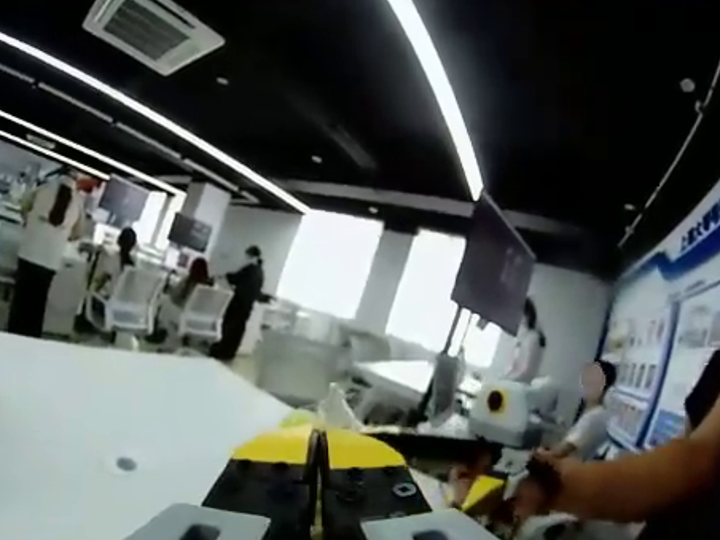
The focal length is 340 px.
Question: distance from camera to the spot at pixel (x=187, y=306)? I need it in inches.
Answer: 106.4 in

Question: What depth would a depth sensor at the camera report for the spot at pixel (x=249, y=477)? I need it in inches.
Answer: 2.8 in

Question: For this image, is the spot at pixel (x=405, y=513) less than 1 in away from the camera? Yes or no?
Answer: No

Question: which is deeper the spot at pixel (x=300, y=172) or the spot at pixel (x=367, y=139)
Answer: The spot at pixel (x=300, y=172)

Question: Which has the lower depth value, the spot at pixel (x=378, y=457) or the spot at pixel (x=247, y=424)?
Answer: The spot at pixel (x=378, y=457)

